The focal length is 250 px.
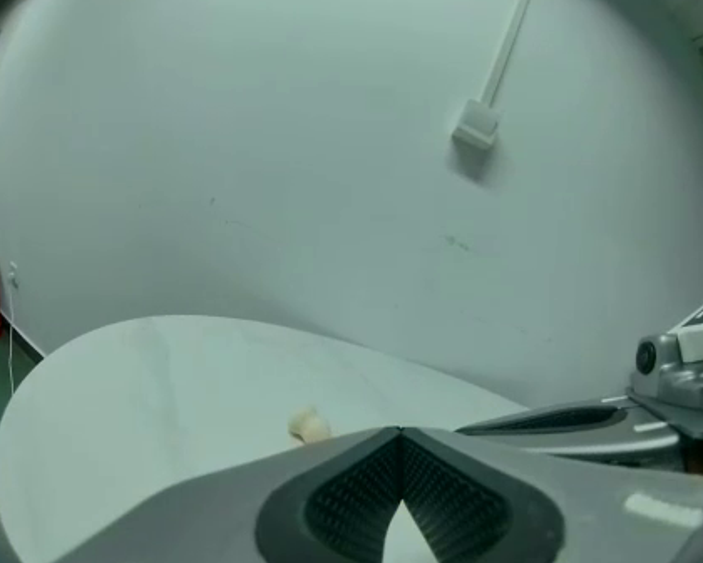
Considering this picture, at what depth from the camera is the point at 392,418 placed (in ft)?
1.23

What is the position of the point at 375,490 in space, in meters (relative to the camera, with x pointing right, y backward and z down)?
(0.006, -0.078, 0.079)

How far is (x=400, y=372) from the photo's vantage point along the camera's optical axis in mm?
531

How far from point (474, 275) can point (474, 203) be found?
16.9cm

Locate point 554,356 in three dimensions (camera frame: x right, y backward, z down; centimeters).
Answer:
(57.9, -55.9, 21.0)

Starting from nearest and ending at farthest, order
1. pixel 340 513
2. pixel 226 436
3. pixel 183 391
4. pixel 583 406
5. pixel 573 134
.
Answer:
pixel 340 513 → pixel 583 406 → pixel 226 436 → pixel 183 391 → pixel 573 134

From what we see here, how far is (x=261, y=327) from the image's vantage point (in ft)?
1.78

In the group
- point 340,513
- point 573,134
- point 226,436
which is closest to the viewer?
point 340,513

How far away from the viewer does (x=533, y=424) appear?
0.10 meters

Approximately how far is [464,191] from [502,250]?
0.17m

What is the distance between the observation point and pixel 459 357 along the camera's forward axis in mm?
587

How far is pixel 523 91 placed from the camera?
0.45 metres

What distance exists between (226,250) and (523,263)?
0.72 metres

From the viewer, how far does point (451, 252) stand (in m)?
0.55

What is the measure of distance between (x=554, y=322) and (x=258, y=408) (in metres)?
0.72

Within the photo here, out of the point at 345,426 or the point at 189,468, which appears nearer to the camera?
the point at 189,468

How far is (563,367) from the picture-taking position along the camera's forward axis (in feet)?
1.84

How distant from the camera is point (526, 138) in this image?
47.5 cm

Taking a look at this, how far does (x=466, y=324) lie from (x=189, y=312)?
0.72 m

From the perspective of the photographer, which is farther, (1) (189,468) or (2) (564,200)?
(2) (564,200)

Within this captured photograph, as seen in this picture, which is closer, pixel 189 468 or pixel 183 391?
pixel 189 468

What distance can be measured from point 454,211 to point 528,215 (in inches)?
7.53

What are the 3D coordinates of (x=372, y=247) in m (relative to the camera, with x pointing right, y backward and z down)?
(0.046, -0.562, -0.077)
